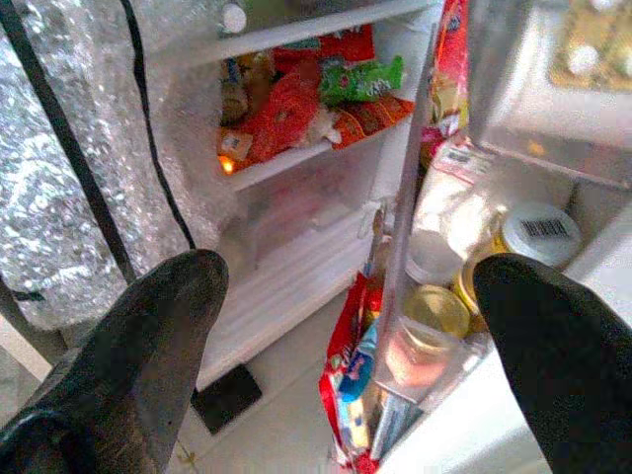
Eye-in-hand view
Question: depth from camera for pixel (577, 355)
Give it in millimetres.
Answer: About 69 mm

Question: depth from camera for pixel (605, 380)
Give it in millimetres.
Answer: About 63 mm

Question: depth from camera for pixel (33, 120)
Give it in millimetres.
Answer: About 249 mm

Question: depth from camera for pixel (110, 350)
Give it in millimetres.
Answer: About 62 mm

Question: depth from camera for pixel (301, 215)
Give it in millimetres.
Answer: About 887 mm

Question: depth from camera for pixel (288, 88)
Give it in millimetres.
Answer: About 645 mm

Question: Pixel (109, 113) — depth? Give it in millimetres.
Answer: About 267 mm

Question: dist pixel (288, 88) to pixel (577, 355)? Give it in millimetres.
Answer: About 639 mm

